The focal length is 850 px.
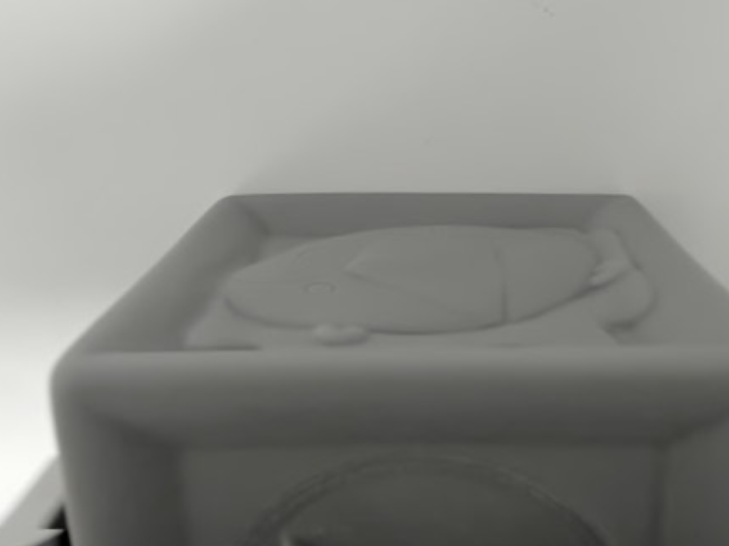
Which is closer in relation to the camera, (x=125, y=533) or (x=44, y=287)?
(x=125, y=533)

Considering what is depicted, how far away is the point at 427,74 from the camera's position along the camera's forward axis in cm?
10.6

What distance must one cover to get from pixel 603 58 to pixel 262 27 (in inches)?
1.66

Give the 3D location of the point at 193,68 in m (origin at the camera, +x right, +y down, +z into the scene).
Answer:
(-0.021, -0.026, 0.109)

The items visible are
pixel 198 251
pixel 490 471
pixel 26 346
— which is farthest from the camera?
pixel 26 346

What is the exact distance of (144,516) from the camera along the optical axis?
0.242 ft

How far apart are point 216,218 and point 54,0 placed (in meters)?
0.033

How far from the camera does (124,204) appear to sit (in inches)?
4.53

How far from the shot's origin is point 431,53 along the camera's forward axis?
105 millimetres

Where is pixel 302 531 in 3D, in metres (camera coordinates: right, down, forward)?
(-0.005, 0.022, 0.074)

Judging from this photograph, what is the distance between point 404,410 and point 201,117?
2.23 inches

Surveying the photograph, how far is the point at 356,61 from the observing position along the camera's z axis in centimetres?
10.7

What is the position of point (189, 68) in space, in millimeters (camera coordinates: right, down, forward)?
(-22, -26, 109)

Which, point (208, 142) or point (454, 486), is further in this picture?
point (208, 142)

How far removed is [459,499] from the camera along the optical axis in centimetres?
7.2

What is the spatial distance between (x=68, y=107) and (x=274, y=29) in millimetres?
28

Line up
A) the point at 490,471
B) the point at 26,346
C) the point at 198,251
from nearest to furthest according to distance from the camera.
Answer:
the point at 490,471 < the point at 198,251 < the point at 26,346

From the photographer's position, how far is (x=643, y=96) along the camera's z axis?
105mm

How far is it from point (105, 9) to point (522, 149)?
0.178ft

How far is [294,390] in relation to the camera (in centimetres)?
6.9

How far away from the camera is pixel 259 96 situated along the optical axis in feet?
0.358

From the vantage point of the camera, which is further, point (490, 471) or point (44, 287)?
point (44, 287)
